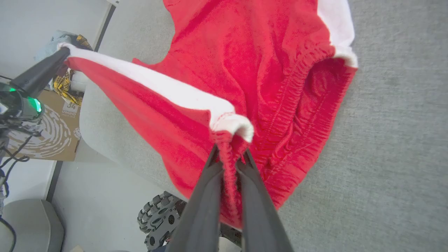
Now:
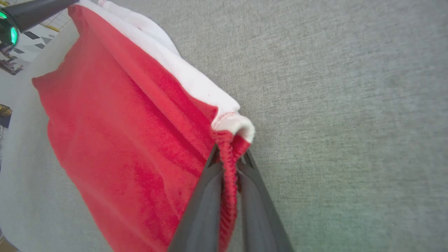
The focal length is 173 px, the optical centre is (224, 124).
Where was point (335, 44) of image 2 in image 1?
out of view
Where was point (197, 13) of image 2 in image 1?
out of view
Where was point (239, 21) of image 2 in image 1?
out of view
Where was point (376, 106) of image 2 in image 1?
out of view
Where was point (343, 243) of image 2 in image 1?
out of view
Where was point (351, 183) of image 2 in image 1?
out of view
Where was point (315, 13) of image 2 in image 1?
out of view
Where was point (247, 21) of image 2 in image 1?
out of view
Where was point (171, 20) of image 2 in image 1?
out of view
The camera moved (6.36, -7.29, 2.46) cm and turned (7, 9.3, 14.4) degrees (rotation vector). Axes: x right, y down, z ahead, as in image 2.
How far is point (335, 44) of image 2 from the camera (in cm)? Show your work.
Match in image 1: out of view, so can't triangulate
Estimated depth ≈ 9.7 cm
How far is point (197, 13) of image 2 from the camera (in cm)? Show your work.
Match in image 1: out of view, so can't triangulate
Estimated depth ≈ 15.0 cm
